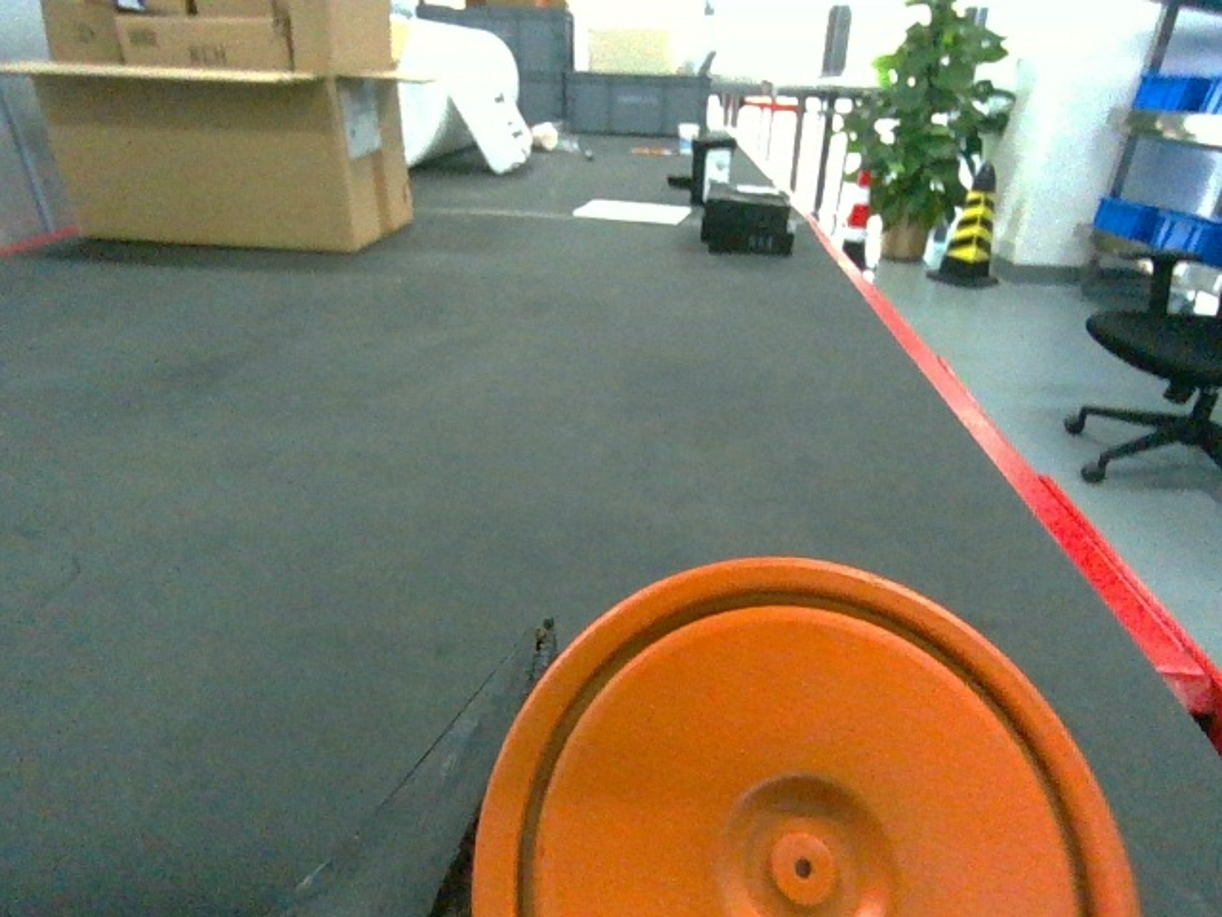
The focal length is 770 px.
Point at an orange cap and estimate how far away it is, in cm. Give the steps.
Pixel: (802, 767)
Edge pixels: (506, 737), (1072, 737)
Span in the image = 1072 - 506 = 566 px
Physical span ≈ 4.8 cm
Distance from the camera = focal length × physical span / span in the image = 770 × 4.8 / 566 = 6.5 cm
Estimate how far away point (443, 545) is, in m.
0.517
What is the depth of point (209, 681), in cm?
40.3
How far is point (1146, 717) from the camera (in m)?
0.406
